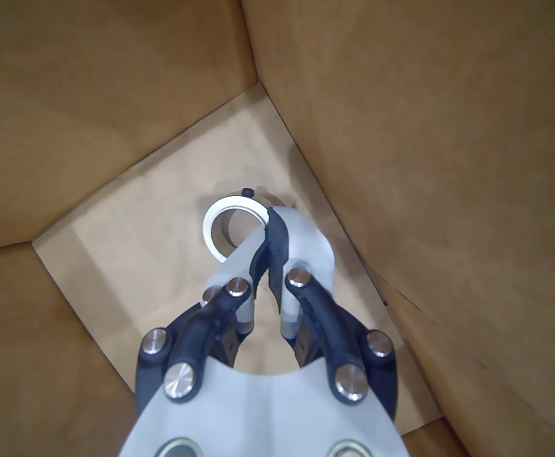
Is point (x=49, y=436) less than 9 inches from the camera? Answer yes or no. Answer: Yes.
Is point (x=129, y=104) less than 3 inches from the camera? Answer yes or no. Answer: No.
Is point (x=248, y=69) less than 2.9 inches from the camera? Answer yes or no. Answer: No.
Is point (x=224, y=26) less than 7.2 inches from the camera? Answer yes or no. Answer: Yes.
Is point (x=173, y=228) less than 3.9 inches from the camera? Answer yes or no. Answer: No.
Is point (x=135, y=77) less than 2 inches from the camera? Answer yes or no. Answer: No.
